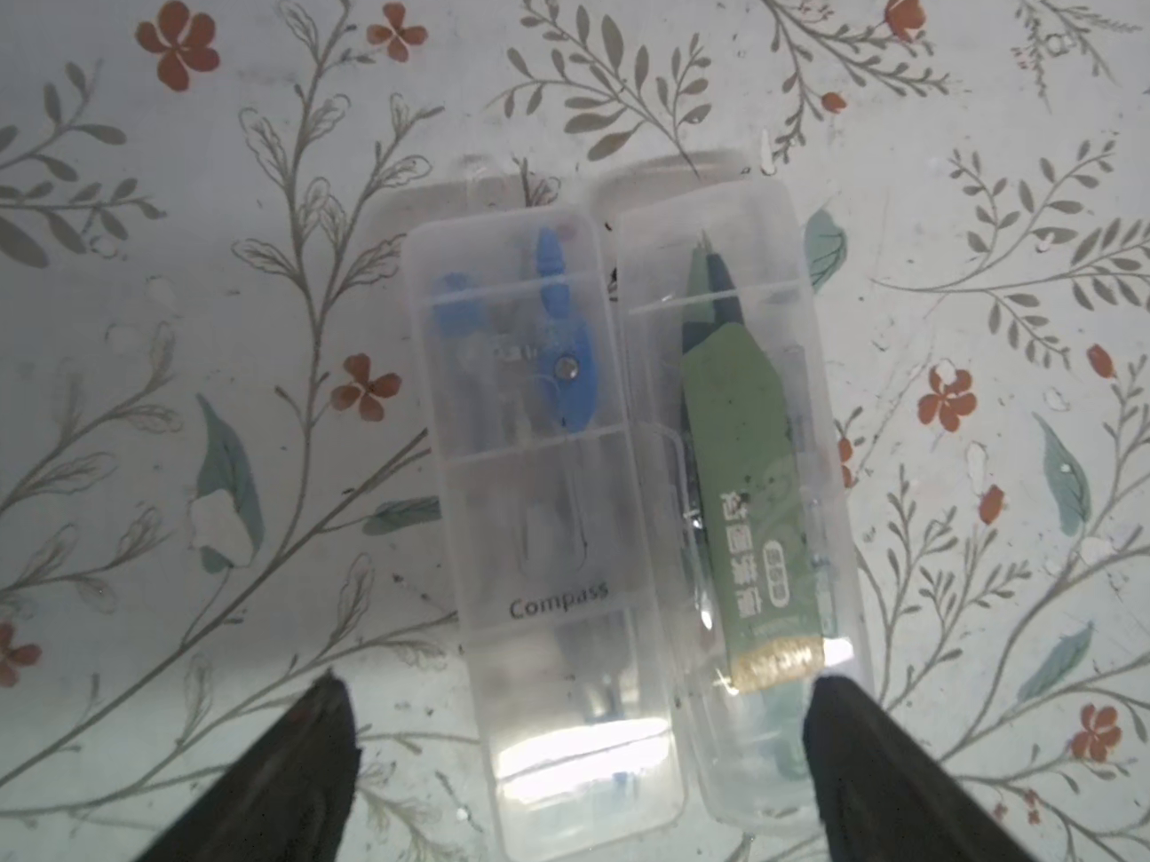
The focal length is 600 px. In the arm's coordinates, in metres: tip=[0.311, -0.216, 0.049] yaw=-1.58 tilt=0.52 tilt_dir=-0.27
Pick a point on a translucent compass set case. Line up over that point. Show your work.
Translucent compass set case: pixel (648, 534)
Going straight down, the gripper lands at: (579, 635)
Gap right in the picture: about 0.015 m
Gap up in the picture: about 0.019 m
Picture right, in the arm's axes = (cos(yaw), sin(yaw)) = (cos(-1.58), sin(-1.58)) = (-0.009, -1.000)
Picture up, in the arm's axes = (-sin(yaw), cos(yaw)) = (1.000, -0.009)
Move = gap right * picture right + gap up * picture up = 0.015 * (-0.009, -1.000) + 0.019 * (1.000, -0.009) = (0.019, -0.015) m
Goal = tip + move = (0.311, -0.216) + (0.019, -0.015) = (0.330, -0.231) m
Length of the move = sqrt(0.019^2 + (-0.015)^2) = 0.024 m
Already lined up (within 0.02 m)? 0.024 >= 0.02, so no
